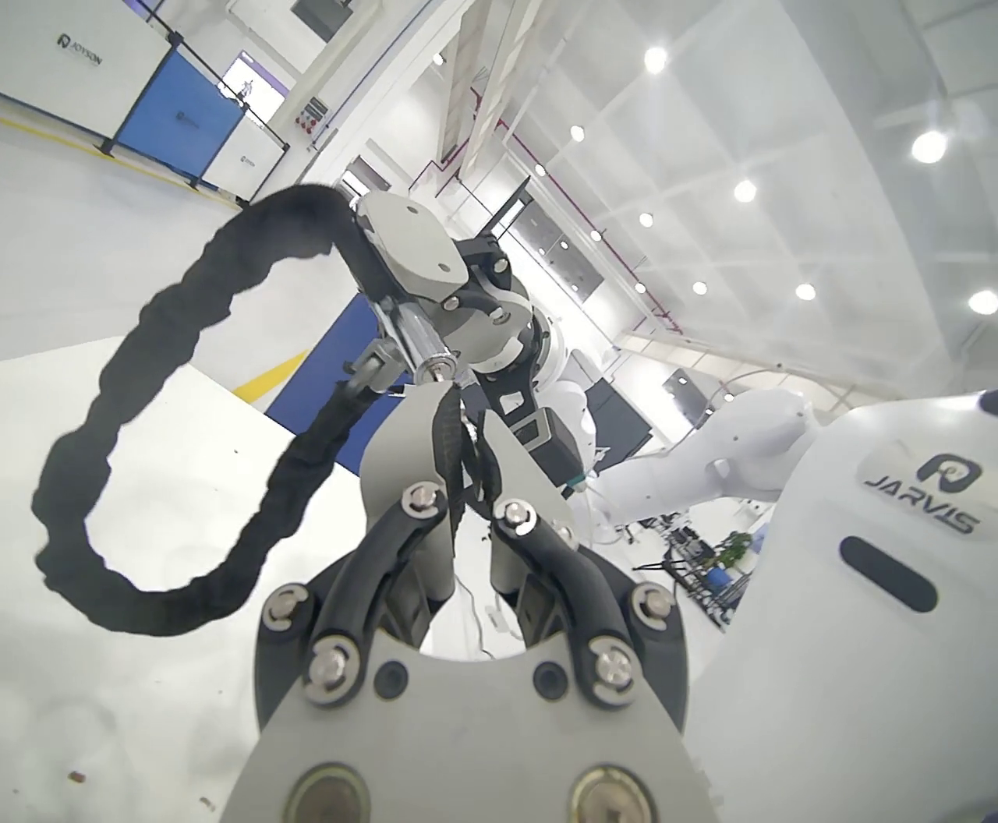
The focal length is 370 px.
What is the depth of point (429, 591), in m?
0.091
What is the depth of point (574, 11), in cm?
333.7
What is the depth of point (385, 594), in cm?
7.3
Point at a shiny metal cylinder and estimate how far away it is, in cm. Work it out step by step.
Pixel: (407, 324)
Opposite edges: (400, 349), (434, 329)
Size in pixels = √((434 - 400)² + (349 - 329)²) = 39 px
Real size ≈ 1.5 cm
Distance = focal length · real size / size in pixels = 370 · 1.5 / 39 = 14.2 cm
